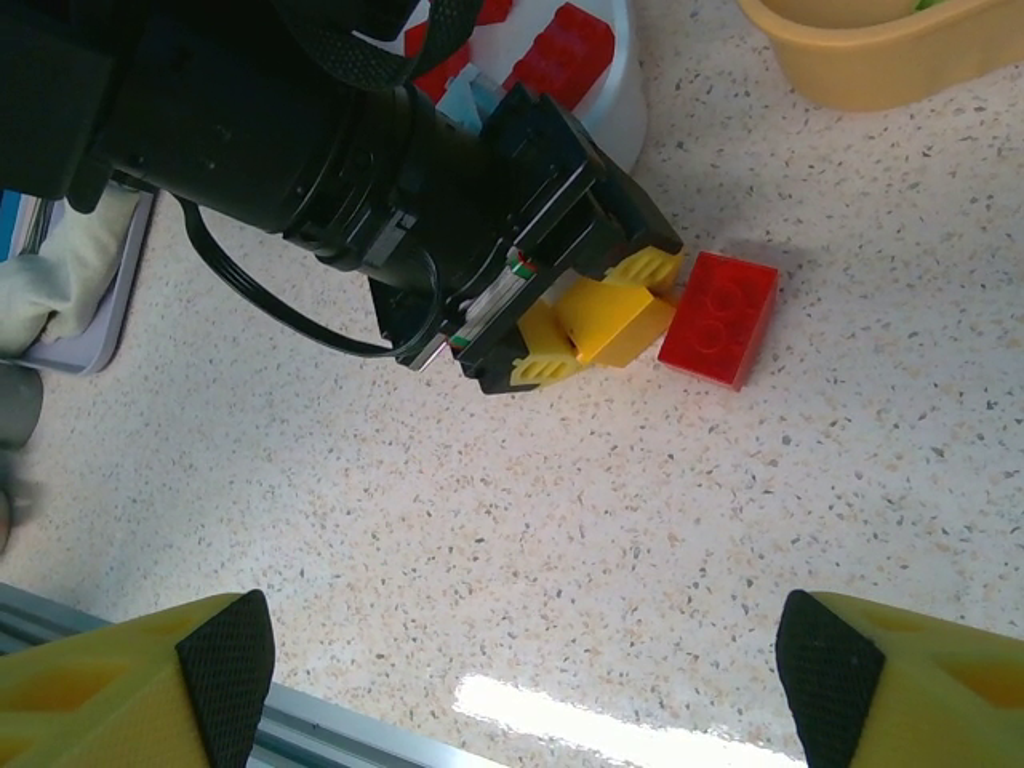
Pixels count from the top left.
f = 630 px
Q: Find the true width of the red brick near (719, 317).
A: 3.5 cm
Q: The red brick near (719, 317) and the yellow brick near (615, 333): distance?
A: 4.1 cm
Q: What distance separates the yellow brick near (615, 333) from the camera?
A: 25.6 cm
